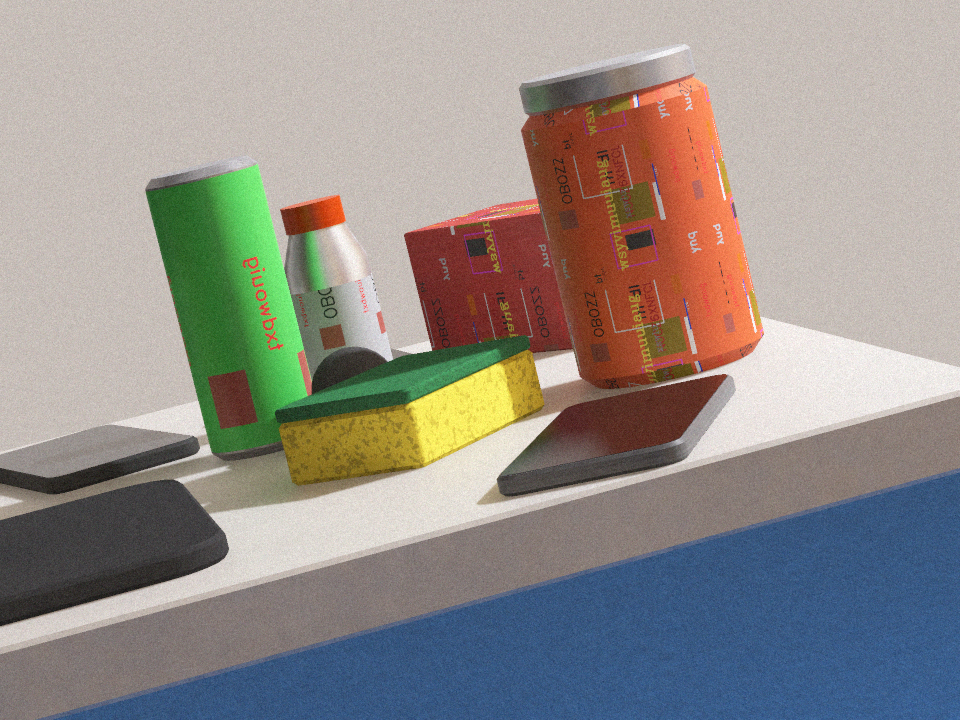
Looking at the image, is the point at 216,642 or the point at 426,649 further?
the point at 426,649

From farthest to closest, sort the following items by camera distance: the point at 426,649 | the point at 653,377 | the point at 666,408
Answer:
the point at 426,649 > the point at 653,377 > the point at 666,408

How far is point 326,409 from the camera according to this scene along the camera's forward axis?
4.426 feet

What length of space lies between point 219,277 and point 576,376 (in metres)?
0.170

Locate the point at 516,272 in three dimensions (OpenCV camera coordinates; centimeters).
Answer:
(1.8, -4.4, 161.8)

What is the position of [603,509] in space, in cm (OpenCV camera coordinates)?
(4.5, 5.4, 118.4)

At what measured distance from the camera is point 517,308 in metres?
1.625

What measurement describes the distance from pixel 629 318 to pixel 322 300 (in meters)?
0.216

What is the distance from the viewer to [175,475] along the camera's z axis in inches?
58.80

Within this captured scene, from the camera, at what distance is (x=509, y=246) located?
1.617 m

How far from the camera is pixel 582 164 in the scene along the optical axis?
140.1 centimetres

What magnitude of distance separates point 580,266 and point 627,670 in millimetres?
3278

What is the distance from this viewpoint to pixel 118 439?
5.294ft

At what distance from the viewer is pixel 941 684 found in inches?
163.32

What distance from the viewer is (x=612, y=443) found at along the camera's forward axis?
1.223m

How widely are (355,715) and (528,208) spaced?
321.1 cm

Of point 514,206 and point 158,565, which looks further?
point 514,206
